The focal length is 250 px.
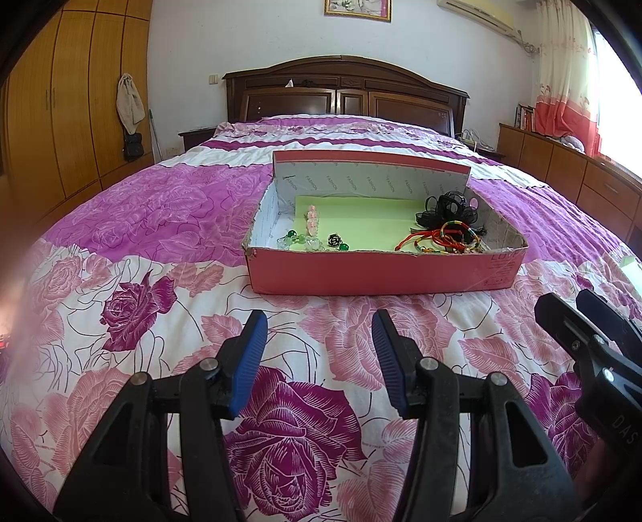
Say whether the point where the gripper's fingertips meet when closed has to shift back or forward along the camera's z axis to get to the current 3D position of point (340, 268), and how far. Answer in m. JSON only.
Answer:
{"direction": "forward", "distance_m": 0.050}

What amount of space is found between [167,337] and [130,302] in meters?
0.068

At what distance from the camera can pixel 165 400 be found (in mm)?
58

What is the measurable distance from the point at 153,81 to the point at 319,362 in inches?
105.28

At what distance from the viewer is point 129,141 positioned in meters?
1.484

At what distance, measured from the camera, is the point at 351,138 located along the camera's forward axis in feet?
3.181

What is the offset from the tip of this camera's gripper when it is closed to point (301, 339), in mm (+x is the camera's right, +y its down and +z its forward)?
(-10, 23, 33)

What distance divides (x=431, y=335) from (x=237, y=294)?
15.7 centimetres

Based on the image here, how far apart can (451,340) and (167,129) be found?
8.425ft

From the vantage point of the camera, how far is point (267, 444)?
0.100 meters

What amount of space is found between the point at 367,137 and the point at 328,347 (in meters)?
1.060

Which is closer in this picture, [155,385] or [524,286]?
[155,385]

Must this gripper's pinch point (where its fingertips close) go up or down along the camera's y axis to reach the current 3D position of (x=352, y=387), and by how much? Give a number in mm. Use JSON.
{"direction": "down", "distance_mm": 45}

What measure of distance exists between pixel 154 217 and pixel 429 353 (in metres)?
0.371

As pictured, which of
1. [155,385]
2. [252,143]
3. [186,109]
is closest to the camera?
[155,385]

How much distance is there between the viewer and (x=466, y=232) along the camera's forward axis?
26.7 cm

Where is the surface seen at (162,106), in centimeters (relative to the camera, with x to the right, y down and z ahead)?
(-145.2, -140.3, 166.2)

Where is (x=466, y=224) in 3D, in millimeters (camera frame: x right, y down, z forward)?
(189, -39, 267)

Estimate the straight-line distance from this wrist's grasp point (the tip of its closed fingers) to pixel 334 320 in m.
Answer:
0.052

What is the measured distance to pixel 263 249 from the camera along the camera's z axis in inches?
6.91

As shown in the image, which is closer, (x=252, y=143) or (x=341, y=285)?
(x=341, y=285)

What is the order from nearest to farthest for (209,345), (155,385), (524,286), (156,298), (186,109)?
(155,385) → (209,345) → (156,298) → (524,286) → (186,109)

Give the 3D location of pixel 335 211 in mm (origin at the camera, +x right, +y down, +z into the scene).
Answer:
(25, -58, 319)

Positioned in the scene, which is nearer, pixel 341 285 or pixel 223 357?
pixel 223 357

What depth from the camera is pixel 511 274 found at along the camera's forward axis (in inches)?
7.60

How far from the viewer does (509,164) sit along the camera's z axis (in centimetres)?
159.7

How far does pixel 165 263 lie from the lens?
224 mm
